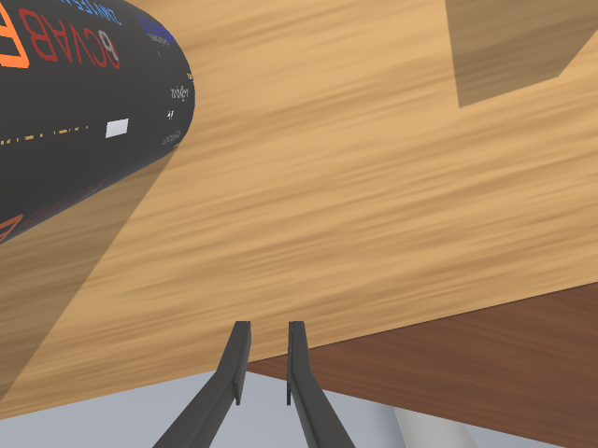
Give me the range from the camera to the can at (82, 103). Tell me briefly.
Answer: In this image, the depth of the can at (82, 103) is roughly 67 millimeters.
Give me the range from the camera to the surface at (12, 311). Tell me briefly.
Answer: In this image, the depth of the surface at (12, 311) is roughly 190 millimeters.
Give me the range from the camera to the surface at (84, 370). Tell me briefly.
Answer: In this image, the depth of the surface at (84, 370) is roughly 206 millimeters.
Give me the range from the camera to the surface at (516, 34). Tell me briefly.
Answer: In this image, the depth of the surface at (516, 34) is roughly 147 millimeters.
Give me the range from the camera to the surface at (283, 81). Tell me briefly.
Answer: In this image, the depth of the surface at (283, 81) is roughly 152 millimeters.
